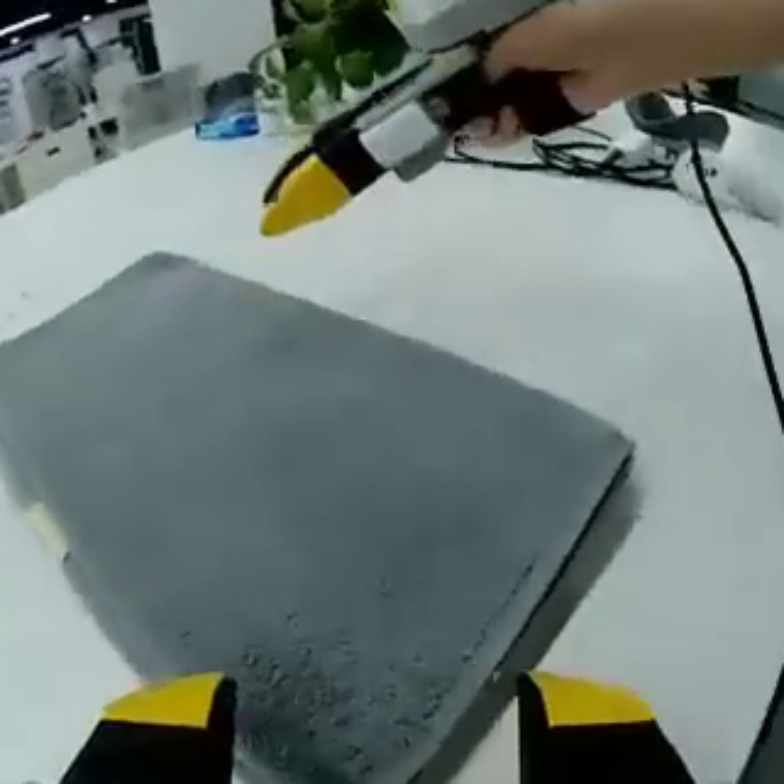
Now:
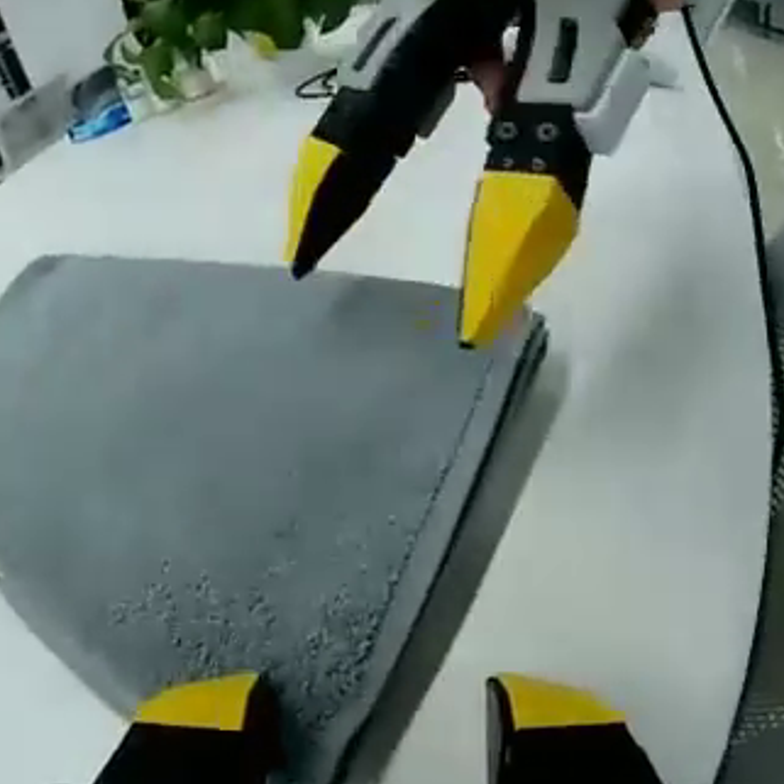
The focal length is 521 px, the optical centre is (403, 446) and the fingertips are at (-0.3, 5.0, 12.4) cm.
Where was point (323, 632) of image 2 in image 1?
[399, 685]
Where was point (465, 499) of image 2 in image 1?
[538, 600]
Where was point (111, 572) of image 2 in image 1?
[186, 580]
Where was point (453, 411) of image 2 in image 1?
[542, 518]
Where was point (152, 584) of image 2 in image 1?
[229, 603]
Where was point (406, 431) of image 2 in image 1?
[496, 523]
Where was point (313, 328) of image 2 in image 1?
[422, 400]
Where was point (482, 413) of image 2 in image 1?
[568, 527]
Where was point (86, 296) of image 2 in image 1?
[200, 305]
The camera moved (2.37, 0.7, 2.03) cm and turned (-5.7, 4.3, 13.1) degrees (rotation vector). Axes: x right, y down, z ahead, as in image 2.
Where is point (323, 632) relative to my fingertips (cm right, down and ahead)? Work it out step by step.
Match in image 1: (399, 685)
Lens distortion: too large to triangulate
Depth by eye ≈ 12.6 cm
Right of the camera ≈ -2.0 cm
Down from the camera ≈ 4.8 cm
Offset = (right, down, depth) - fingertips = (-2.0, 4.8, 12.6) - (-0.3, 5.0, 12.4) = (-1.7, -0.2, 0.2) cm
Is that point where the fingertips would close? yes
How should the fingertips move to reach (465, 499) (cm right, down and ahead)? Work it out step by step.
Match in image 1: (538, 600)
Lens distortion: too large to triangulate
Depth by eye ≈ 14.4 cm
Right of the camera = (x - centre x) · depth / focal length = (465 - 403) · 14.4 / 521 = 1.7 cm
Down from the camera = (y - centre y) · depth / focal length = (499 - 446) · 14.4 / 521 = 1.5 cm
Offset = (right, down, depth) - fingertips = (1.7, 1.5, 14.4) - (-0.3, 5.0, 12.4) = (2.0, -3.5, 2.0) cm
Is that point where the fingertips would close? no
